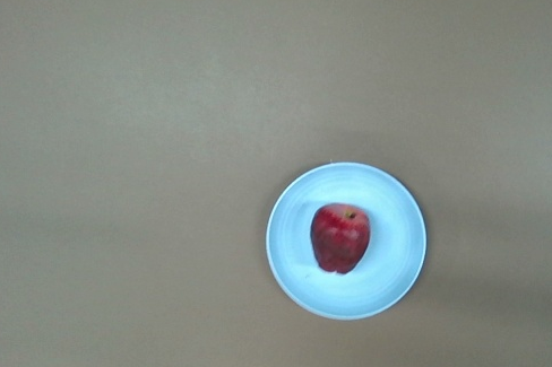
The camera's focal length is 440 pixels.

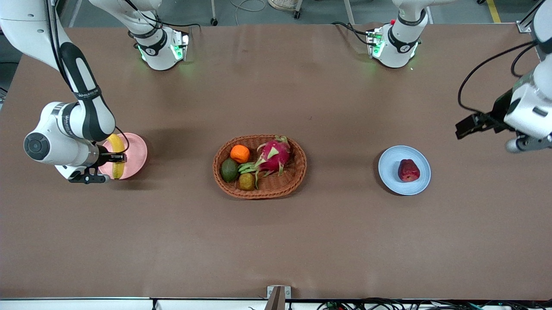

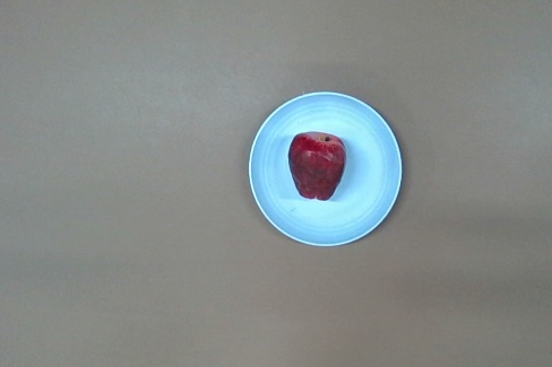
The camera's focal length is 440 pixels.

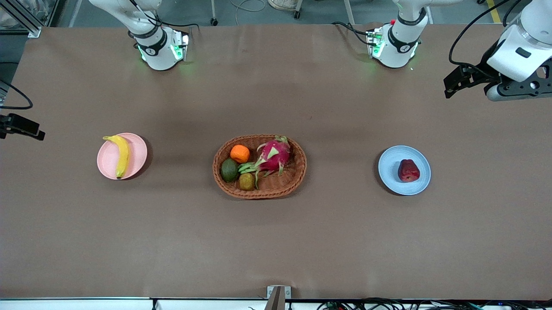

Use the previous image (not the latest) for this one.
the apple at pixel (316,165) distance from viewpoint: 51.2 cm
